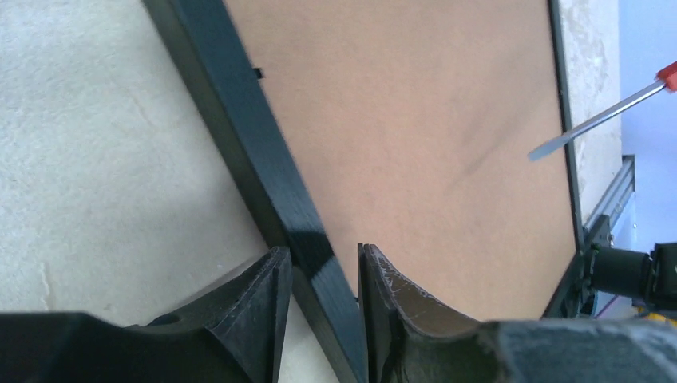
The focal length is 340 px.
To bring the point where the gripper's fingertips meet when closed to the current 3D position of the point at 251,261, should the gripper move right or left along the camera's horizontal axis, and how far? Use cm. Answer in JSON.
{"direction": "left", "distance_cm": 3.6}

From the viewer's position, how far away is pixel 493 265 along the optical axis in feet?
0.901

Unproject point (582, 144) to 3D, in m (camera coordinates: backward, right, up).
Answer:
(-0.461, 0.324, 0.068)

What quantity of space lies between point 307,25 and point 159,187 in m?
0.094

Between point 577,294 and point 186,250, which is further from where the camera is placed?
point 577,294

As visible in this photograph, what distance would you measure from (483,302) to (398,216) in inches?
5.04

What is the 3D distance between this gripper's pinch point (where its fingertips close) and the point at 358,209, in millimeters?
36

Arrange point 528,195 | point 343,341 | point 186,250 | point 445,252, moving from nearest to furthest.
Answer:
point 186,250 < point 343,341 < point 445,252 < point 528,195

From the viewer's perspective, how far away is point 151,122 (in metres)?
0.131

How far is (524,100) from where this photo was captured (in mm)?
295

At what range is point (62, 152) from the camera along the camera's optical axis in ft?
0.377

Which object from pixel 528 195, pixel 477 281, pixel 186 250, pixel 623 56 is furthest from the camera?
pixel 623 56

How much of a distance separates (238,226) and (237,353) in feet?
0.293

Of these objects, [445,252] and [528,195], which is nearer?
[445,252]

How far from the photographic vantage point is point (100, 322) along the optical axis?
0.122ft

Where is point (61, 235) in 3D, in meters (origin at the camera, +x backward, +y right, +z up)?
(-0.116, -0.096, -0.014)

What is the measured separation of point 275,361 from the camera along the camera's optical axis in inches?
4.36

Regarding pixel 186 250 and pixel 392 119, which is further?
pixel 392 119

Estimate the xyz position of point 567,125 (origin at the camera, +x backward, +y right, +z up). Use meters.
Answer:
(-0.362, 0.238, 0.074)

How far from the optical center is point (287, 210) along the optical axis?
0.141 meters

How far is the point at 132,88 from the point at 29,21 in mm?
32

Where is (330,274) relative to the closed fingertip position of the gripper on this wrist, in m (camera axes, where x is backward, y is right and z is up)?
(-0.008, 0.002, -0.012)

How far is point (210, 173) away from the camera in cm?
14.6

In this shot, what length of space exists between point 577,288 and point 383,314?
470mm

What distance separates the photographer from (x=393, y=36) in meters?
0.189

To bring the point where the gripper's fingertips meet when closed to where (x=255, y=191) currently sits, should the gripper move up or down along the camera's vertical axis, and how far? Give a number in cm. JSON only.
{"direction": "up", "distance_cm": 2.7}

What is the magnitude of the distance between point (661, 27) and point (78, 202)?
0.751 metres
